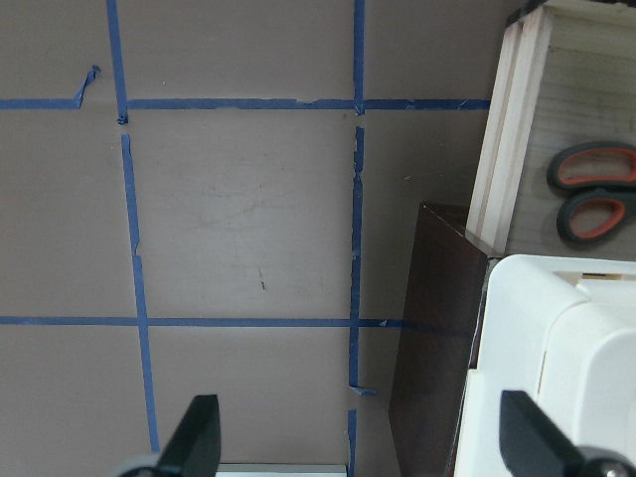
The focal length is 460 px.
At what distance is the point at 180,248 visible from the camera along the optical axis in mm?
498

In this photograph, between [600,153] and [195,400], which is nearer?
[195,400]

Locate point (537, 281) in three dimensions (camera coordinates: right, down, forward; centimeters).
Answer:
(11.3, 2.2, 24.0)

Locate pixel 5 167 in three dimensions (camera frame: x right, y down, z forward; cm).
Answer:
(-32.8, -7.6, 47.8)

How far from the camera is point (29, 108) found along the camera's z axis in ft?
1.519

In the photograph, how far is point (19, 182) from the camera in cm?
48.2

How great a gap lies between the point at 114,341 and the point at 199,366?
0.100m

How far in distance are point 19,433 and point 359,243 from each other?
0.474 m

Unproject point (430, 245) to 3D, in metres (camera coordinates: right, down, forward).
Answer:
(0.100, 0.005, 0.420)

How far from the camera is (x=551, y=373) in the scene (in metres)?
0.212

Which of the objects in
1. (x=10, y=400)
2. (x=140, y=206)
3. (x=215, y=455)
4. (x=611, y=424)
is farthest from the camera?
(x=10, y=400)

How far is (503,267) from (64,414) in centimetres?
53.7

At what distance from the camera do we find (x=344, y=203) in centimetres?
48.5

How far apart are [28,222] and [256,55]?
11.87 inches

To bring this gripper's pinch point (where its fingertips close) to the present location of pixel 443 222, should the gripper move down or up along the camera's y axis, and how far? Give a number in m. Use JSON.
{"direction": "up", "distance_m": 0.072}

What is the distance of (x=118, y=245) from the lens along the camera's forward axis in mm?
498

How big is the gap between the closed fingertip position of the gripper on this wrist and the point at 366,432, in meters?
0.431

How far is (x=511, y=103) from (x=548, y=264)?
116 millimetres

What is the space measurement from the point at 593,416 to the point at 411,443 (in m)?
0.258

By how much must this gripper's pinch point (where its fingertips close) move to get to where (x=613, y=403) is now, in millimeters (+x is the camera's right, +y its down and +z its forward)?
(110, 11, 32)

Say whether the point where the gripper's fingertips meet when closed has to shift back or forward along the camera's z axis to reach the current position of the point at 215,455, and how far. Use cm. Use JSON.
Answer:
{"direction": "back", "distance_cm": 2.1}

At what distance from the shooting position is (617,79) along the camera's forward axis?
1.150ft

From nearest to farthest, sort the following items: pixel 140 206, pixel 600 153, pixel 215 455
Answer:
pixel 215 455
pixel 600 153
pixel 140 206

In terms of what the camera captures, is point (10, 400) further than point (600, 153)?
Yes

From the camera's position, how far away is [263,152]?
472 millimetres

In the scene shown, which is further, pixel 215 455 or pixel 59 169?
pixel 59 169

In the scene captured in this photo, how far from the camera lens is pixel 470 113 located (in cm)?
46.2
